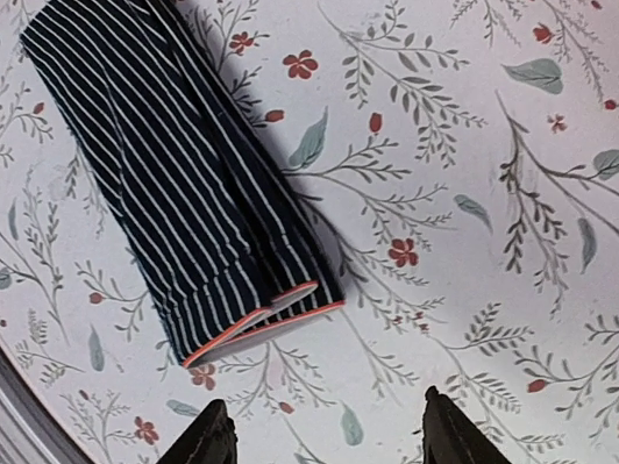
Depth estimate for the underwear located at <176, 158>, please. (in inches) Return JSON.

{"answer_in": 6.9}

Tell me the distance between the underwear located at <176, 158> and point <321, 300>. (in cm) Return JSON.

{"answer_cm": 9.3}

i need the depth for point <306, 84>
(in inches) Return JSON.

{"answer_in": 7.3}

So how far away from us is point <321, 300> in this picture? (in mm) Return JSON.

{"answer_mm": 175}

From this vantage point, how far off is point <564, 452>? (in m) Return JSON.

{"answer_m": 0.169}

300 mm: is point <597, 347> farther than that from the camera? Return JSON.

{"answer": false}

